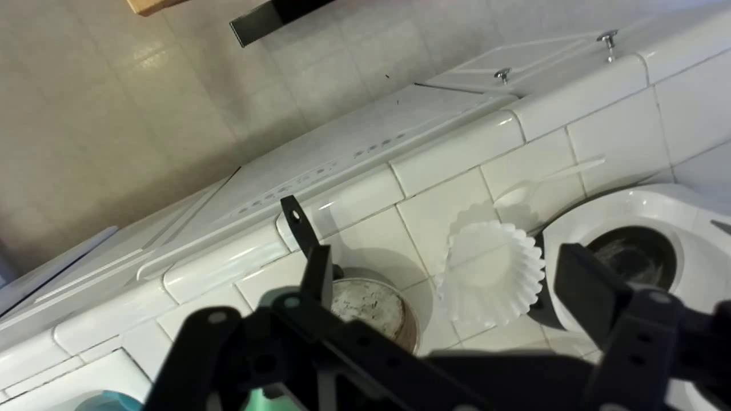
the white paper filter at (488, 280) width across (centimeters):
11.4
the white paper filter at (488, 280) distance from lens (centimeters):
54.5
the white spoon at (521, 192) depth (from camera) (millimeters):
513
